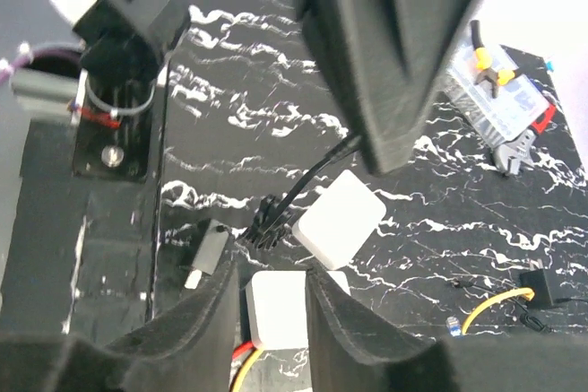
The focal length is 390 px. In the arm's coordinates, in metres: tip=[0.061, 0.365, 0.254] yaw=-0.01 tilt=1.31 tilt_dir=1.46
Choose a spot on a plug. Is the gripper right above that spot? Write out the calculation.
Plug: pixel (210, 250)
Spot straight below the gripper: (178, 340)
Offset right in the picture ~ 0.021 m
Offset up in the picture ~ 0.084 m
Picture right, in the arm's axes = (cos(yaw), sin(yaw)) = (cos(-0.01), sin(-0.01)) = (1.000, -0.010)
Picture up, in the arm's axes = (-sin(yaw), cos(yaw)) = (0.010, 1.000)
Move = offset right * picture right + offset up * picture up = 0.021 * (1.000, -0.010) + 0.084 * (0.010, 1.000) = (0.022, 0.084) m
Target = tip + move = (0.061, 0.365) + (0.022, 0.084) = (0.083, 0.449) m
Length of the move = sqrt(0.022**2 + 0.084**2) = 0.087 m
Lined up (within 0.02 m)? 0.087 >= 0.02, so no
